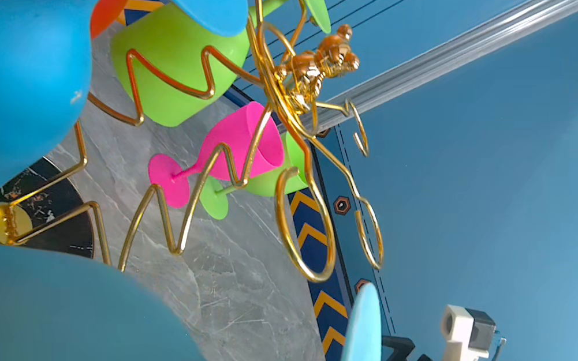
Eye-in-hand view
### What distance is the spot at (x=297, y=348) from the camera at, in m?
0.717 metres

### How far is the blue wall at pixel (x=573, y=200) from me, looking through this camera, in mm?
708 millimetres

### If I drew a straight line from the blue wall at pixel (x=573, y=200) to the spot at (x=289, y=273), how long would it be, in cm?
58.5 centimetres

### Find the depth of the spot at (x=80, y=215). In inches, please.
16.4 inches

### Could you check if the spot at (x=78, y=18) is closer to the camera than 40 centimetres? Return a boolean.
true

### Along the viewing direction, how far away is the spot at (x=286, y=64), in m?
0.245 metres

